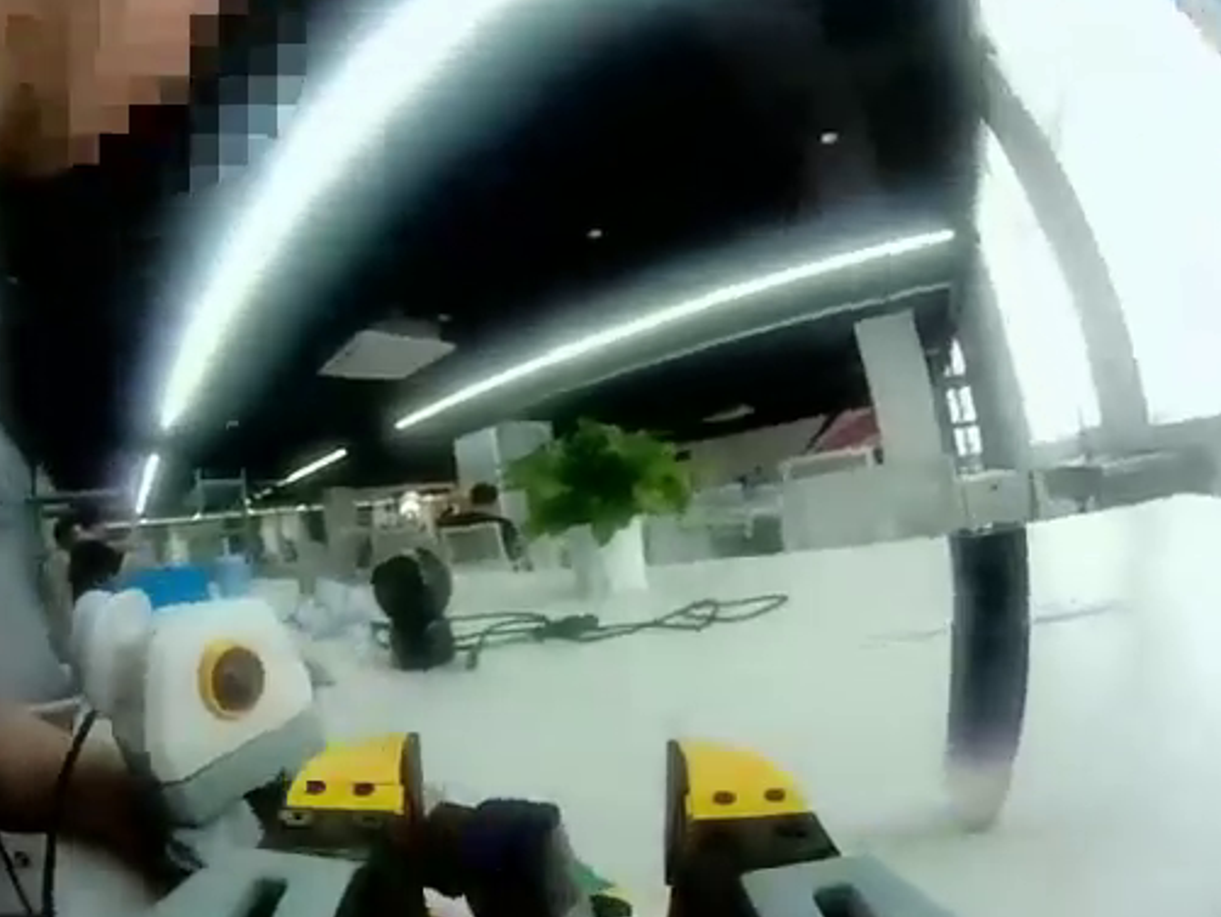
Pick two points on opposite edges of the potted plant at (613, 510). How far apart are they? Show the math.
Real span ≈ 28.8 cm
Endpoints: (568, 433), (646, 565)
Span in pixels = √((646 - 568)² + (565 - 433)²) = 153 px
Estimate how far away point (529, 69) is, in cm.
163.5
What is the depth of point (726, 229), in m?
3.008
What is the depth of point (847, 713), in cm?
27.3
